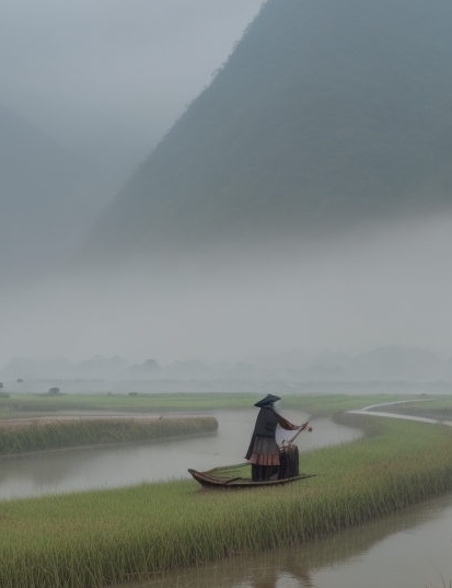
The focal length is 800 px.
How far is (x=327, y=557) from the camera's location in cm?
1153

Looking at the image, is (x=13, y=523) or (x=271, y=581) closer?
(x=271, y=581)

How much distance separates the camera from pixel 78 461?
27.1 m

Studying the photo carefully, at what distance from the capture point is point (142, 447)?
3250 cm

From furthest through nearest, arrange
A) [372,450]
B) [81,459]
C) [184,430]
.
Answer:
[184,430]
[81,459]
[372,450]

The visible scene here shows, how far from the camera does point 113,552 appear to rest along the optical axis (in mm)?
10278

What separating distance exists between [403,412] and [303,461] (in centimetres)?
3449

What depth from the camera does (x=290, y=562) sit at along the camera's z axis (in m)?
11.2

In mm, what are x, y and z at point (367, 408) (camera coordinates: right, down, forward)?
(9929, 8108, 55711)

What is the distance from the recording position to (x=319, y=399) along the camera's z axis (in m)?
73.4

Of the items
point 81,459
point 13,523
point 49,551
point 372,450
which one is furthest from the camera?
point 81,459

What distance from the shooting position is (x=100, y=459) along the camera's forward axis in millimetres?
27653

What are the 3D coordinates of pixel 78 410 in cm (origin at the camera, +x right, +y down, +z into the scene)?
(-995, 787, 5440)

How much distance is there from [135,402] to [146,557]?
173 feet

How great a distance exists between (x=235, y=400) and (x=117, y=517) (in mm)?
59726

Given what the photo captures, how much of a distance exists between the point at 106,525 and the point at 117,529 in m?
0.31

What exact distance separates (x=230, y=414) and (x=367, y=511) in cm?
4336

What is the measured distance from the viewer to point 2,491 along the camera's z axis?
65.5 feet

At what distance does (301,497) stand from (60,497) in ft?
15.6

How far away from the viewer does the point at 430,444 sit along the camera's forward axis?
77.0 feet

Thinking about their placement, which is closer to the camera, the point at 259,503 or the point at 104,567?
the point at 104,567

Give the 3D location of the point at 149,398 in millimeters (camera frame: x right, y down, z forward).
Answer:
(-6957, 9514, 73094)

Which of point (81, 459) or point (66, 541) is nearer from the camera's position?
point (66, 541)
